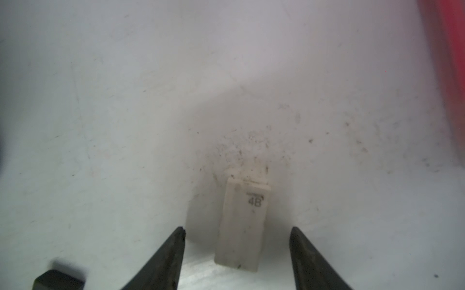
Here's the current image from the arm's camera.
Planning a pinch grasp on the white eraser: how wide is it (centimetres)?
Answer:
About 2.4cm.
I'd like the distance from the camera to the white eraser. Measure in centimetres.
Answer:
About 9.1cm.
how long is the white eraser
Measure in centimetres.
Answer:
About 4.6cm.
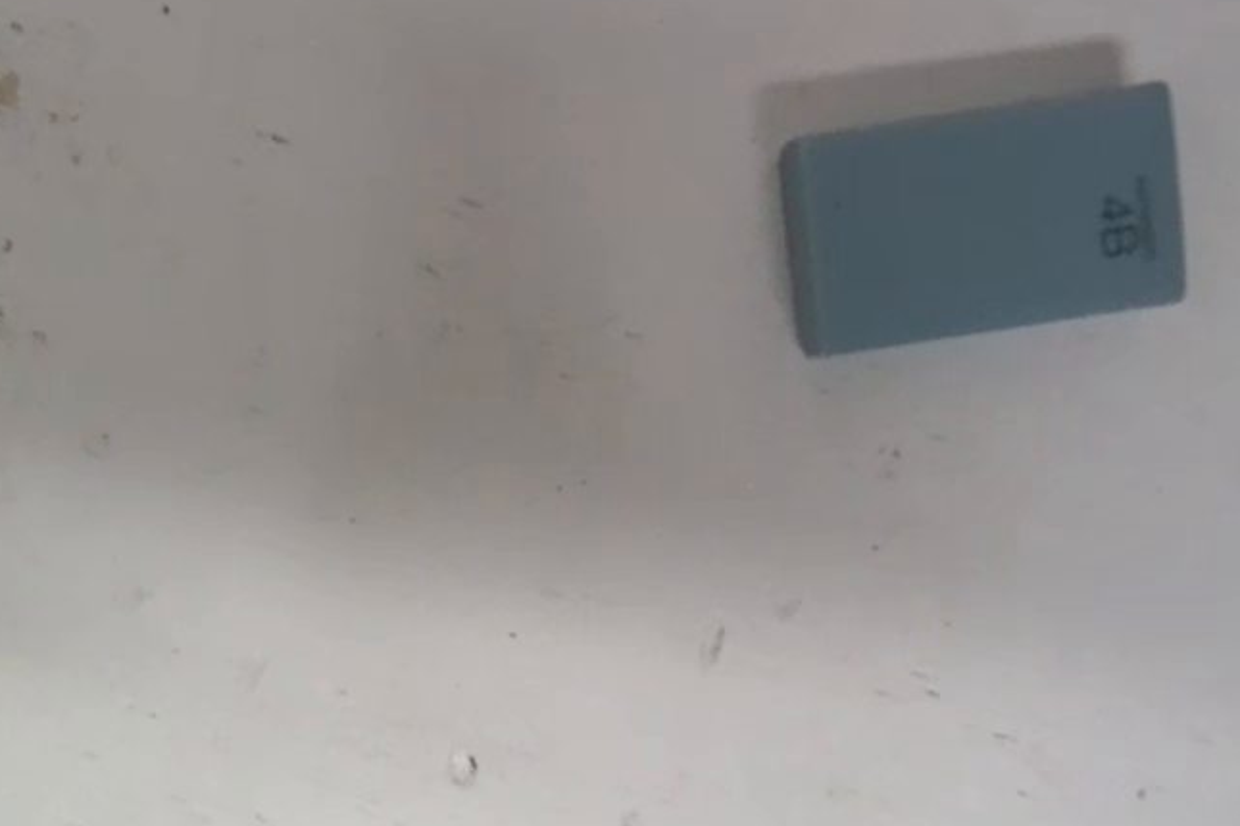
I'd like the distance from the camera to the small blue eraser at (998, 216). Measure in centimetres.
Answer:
About 15.2cm.
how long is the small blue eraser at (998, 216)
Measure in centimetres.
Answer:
About 4.6cm.
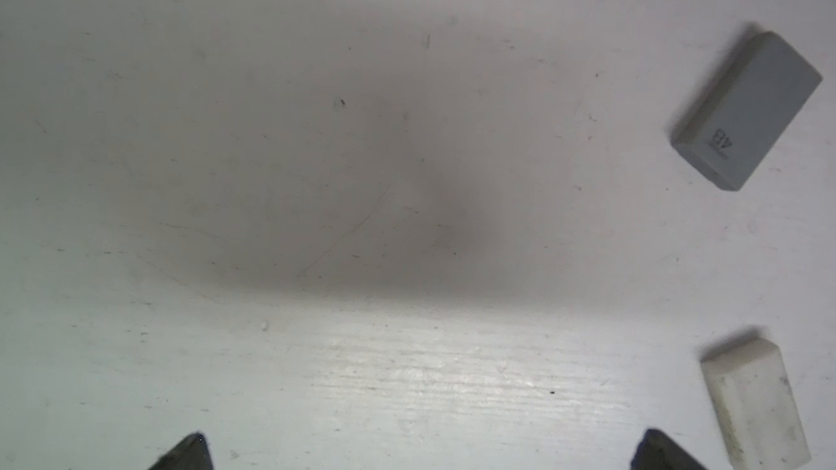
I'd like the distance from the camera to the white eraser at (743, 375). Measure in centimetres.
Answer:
About 15.1cm.
